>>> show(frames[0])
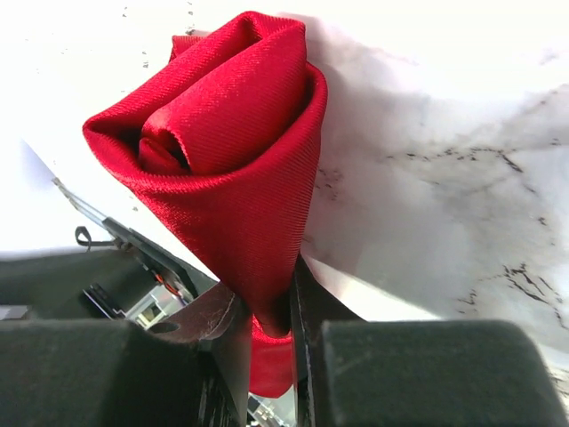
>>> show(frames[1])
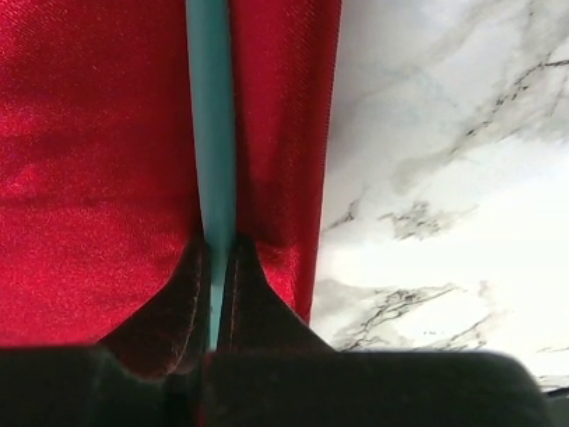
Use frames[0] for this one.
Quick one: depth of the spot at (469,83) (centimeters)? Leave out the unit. 6.5
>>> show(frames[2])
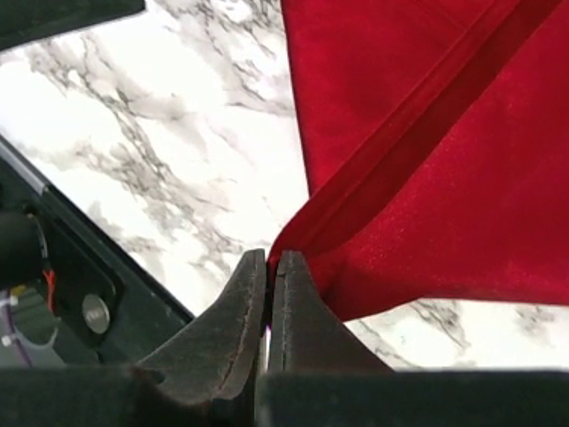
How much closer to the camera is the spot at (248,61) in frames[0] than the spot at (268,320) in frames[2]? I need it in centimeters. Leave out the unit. 3.3
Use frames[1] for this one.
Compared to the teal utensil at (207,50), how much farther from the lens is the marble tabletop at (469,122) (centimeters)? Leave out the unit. 2.1
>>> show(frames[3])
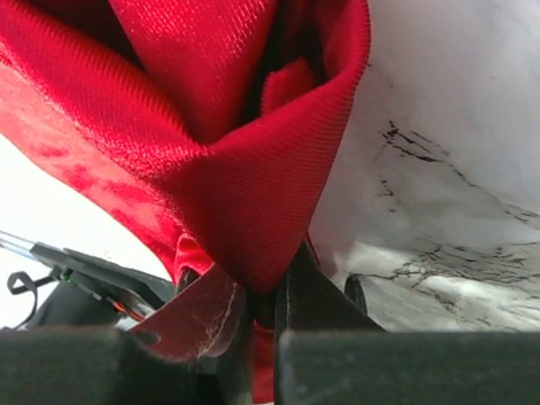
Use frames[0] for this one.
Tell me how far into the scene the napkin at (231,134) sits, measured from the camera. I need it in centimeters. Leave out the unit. 6.6
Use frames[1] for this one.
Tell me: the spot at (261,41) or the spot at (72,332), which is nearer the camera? spot at (261,41)
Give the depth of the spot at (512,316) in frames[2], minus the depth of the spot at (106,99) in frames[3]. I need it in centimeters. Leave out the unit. 19.7
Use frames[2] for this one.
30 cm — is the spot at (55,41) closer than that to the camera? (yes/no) No
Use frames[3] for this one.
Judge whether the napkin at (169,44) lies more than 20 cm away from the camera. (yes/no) No
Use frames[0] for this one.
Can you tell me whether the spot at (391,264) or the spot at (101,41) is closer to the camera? spot at (391,264)
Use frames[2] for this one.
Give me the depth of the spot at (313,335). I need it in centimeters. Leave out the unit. 9.3
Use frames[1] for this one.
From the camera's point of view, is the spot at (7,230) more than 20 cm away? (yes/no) No
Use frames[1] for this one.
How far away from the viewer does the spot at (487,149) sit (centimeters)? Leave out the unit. 12.2
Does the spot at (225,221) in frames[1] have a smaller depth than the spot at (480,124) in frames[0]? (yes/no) No
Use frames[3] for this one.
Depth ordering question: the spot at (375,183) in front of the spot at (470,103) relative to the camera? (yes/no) No
